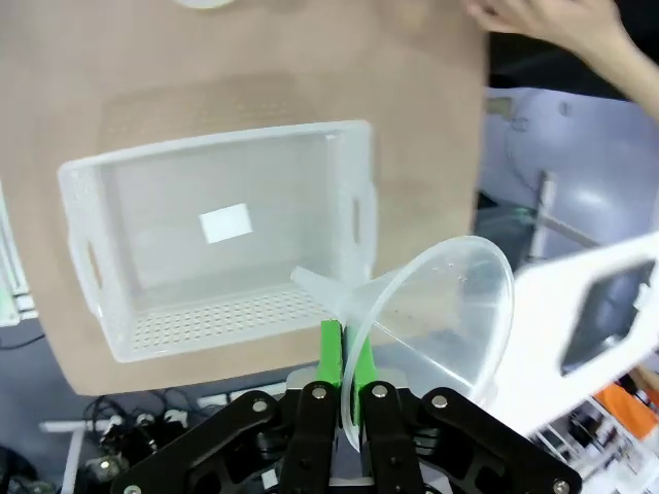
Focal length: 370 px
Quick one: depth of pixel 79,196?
30 centimeters from the camera.
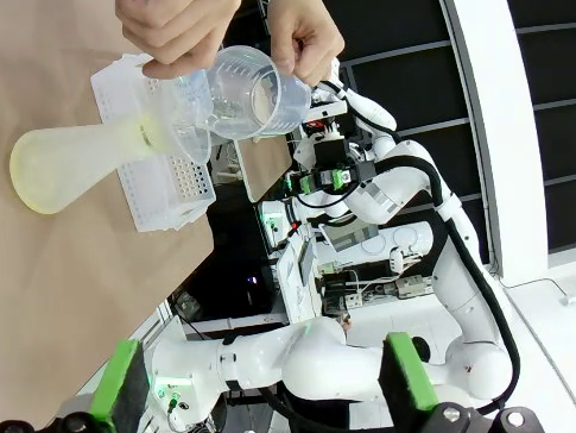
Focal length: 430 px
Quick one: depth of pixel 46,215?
47 centimeters from the camera.
